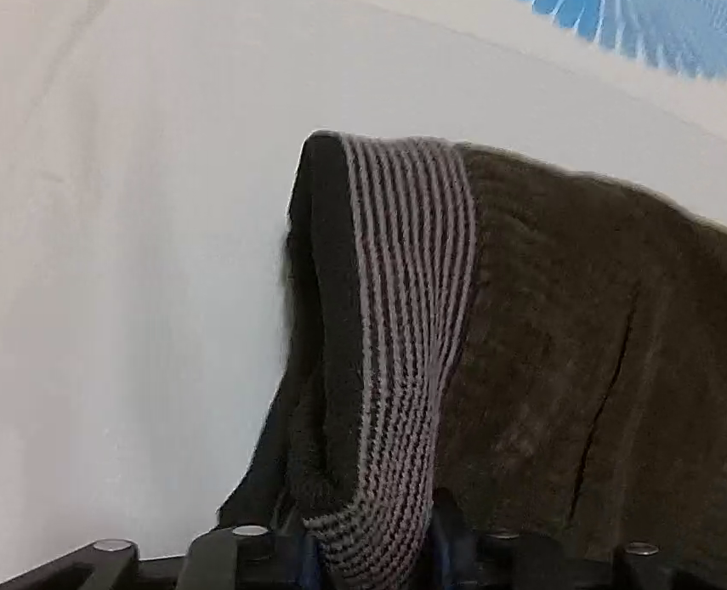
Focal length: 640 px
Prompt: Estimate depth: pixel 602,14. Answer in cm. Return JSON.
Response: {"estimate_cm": 32.8}

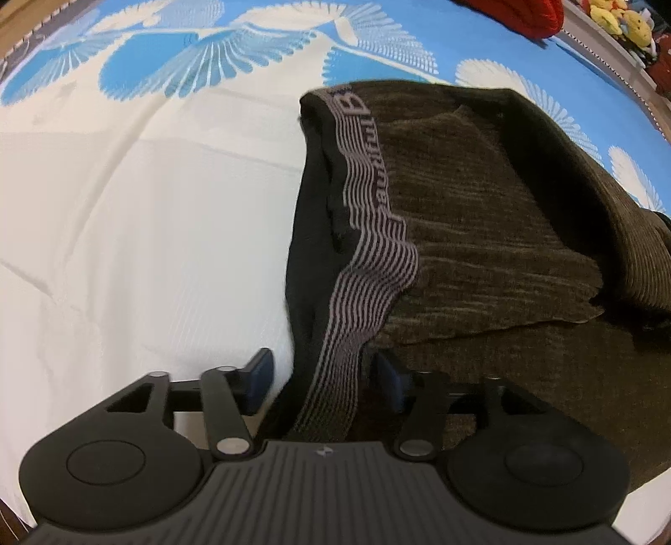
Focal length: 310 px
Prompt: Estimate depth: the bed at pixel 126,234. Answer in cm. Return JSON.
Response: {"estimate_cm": 18.3}

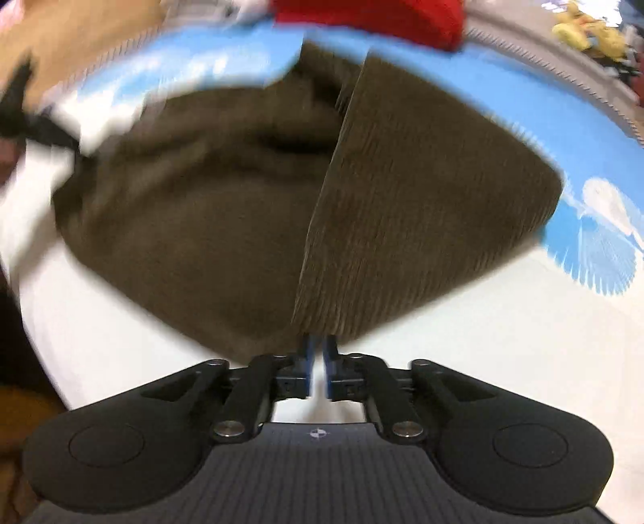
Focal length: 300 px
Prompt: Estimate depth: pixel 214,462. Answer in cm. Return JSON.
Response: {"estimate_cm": 4.5}

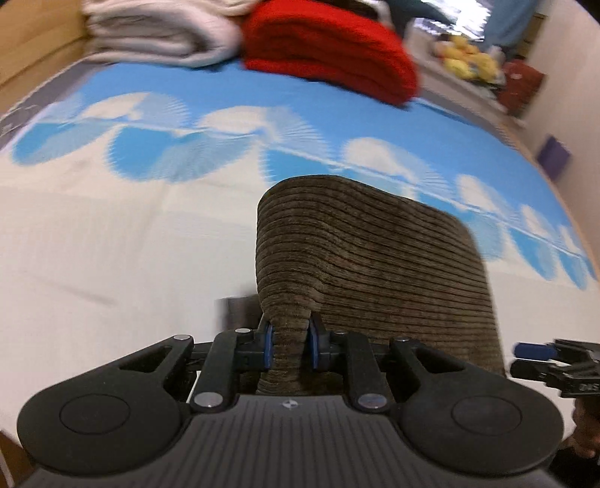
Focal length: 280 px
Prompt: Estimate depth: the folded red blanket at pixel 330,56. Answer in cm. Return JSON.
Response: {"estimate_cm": 66.7}

